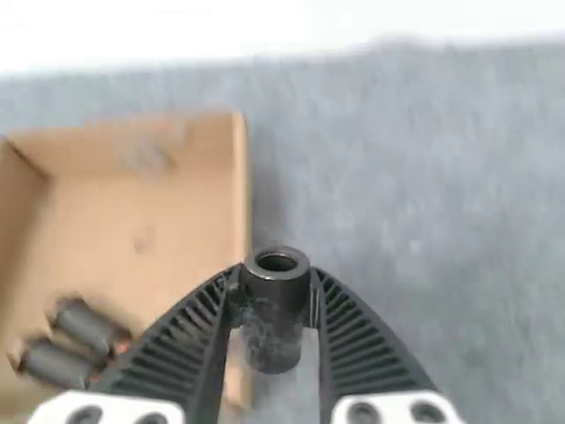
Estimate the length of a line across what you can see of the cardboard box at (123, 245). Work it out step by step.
True size: about 14.3 cm
Opposite edges: (114, 121), (129, 324)
Size in pixels = sqrt((129 - 114)^2 + (324 - 121)^2) = 204 px
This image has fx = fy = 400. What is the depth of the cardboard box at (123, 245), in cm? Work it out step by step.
Depth = focal length * true size / size in pixels = 400 * 14.3 / 204 = 28.0 cm
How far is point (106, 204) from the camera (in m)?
0.30
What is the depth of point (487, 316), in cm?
23.7
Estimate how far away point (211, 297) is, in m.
0.12
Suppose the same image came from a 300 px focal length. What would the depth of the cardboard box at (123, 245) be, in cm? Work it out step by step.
Depth = focal length * true size / size in pixels = 300 * 14.3 / 204 = 21.0 cm
